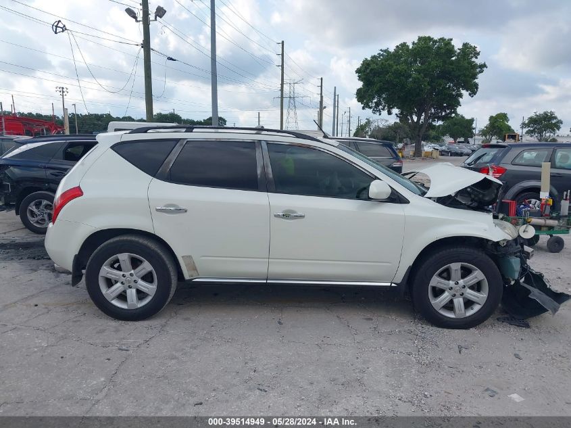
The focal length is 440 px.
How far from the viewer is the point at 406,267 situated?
405 centimetres

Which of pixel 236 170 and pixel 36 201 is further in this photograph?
pixel 36 201

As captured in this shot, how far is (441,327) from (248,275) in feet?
6.07

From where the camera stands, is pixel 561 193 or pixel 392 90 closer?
pixel 561 193

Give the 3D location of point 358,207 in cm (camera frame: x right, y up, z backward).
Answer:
(66, 6, -401)

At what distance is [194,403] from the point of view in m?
2.92

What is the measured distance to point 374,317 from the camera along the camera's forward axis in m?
4.37

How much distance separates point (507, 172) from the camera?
8016mm

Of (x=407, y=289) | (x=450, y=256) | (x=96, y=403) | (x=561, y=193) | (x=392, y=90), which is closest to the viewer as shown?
(x=96, y=403)

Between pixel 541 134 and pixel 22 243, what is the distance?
7626cm

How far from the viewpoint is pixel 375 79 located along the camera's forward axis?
3850 centimetres

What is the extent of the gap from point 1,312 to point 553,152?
891 cm

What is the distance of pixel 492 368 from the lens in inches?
135

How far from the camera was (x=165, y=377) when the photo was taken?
10.6ft

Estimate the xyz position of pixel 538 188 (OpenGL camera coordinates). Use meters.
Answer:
(4.44, 0.45, -7.79)

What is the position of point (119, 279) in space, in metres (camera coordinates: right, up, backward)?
(-1.53, -0.60, -4.09)

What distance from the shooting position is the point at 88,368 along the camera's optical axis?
3342 millimetres

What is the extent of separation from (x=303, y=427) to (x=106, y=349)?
185 cm

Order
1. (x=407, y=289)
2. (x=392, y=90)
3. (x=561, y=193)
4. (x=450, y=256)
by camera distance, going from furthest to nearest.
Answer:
(x=392, y=90)
(x=561, y=193)
(x=407, y=289)
(x=450, y=256)

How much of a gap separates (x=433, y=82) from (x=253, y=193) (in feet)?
123

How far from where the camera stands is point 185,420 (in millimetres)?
2754

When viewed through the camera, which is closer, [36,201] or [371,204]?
[371,204]

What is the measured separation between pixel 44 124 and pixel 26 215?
24.3 metres
